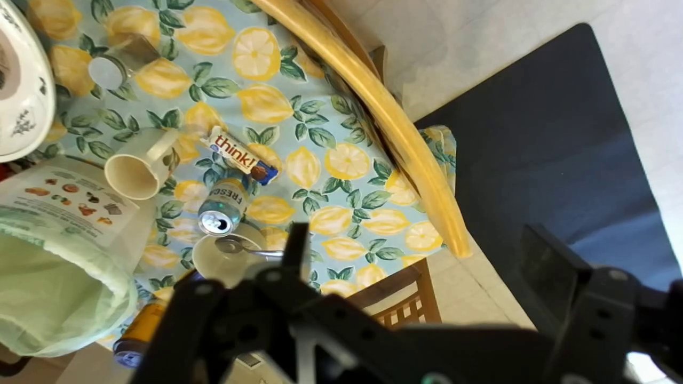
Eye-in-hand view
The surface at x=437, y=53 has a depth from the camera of 4.3 feet.
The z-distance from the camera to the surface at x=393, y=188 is 2.3 feet.
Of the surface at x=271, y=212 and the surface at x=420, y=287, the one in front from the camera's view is the surface at x=271, y=212.
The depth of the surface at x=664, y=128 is 4.6 feet.
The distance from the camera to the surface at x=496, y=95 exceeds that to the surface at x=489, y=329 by 4.3 feet.
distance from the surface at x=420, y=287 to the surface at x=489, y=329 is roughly 4.1 feet
